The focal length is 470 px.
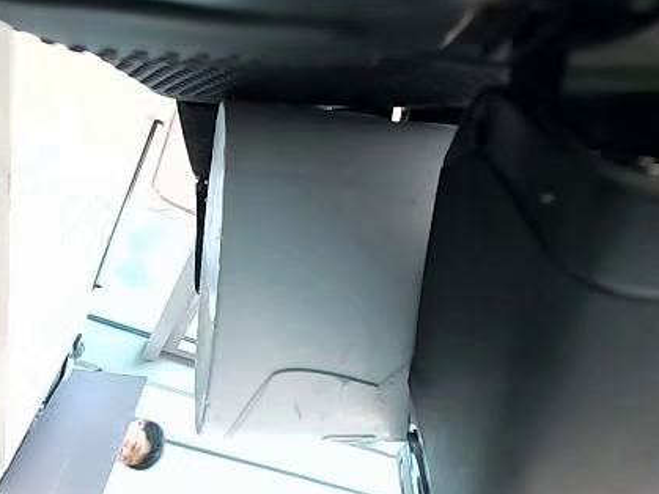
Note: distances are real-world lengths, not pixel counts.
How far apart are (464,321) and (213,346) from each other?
0.042 meters

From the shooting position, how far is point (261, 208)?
0.252ft

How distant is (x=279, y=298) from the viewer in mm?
79

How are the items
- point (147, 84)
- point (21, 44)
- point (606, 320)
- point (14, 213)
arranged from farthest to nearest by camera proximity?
point (14, 213) → point (21, 44) → point (147, 84) → point (606, 320)

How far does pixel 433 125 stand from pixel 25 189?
0.300 metres

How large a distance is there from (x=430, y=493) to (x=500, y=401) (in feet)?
0.086

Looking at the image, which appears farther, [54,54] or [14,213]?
[14,213]

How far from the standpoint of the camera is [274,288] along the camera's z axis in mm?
78

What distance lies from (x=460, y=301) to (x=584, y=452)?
22 mm

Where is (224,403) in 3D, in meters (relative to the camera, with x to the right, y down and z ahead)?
(-0.018, 0.027, 0.083)

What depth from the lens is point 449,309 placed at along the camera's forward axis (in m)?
0.068

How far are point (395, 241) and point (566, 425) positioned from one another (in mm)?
38

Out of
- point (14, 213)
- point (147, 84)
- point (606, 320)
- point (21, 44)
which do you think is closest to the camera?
point (606, 320)

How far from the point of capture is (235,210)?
76 mm

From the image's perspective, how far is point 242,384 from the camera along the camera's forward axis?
8.2 cm

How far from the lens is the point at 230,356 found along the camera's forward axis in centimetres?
8.0

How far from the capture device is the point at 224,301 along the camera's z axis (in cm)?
7.8

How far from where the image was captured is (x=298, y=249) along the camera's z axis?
78 millimetres

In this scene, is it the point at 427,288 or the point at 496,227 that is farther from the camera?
the point at 427,288

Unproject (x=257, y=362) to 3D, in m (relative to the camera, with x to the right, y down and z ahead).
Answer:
(-0.012, 0.020, 0.081)

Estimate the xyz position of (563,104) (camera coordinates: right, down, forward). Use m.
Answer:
(0.023, -0.014, 0.047)

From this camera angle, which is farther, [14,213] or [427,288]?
[14,213]

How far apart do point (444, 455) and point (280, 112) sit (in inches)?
2.40
